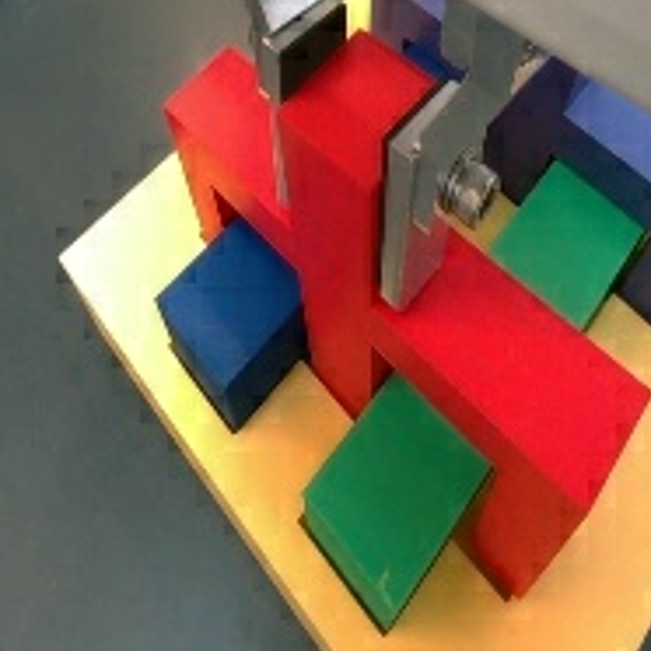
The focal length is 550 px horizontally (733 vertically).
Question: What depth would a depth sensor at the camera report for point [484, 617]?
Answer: 173 mm

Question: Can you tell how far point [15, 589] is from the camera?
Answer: 230 mm

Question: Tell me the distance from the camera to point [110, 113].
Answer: 334 mm

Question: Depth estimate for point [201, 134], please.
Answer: 174 mm

